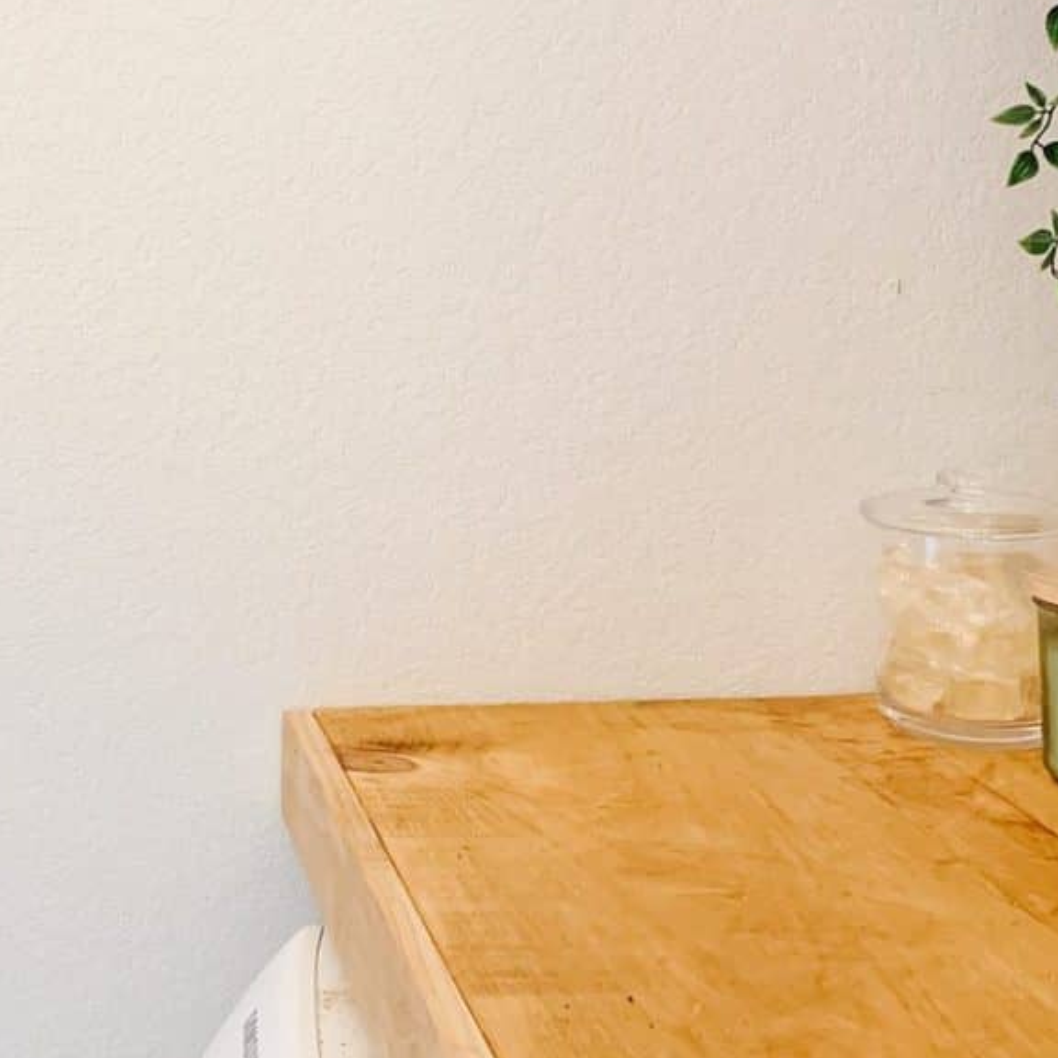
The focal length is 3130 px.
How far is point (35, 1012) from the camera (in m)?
1.657
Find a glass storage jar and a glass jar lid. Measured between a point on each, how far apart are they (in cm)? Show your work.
Glass storage jar: pixel (963, 608), depth ≈ 159.3 cm
Glass jar lid: pixel (965, 511), depth ≈ 162.1 cm
Difference in the image plane ≈ 5.0 cm
Depth difference = 162.1 - 159.3 = 2.8 cm
Distance = √(difference in the image plane² + depth difference²) = √(5.0² + 2.8²) = 5.7 cm
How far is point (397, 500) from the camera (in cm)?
164.2
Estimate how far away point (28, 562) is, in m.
1.630
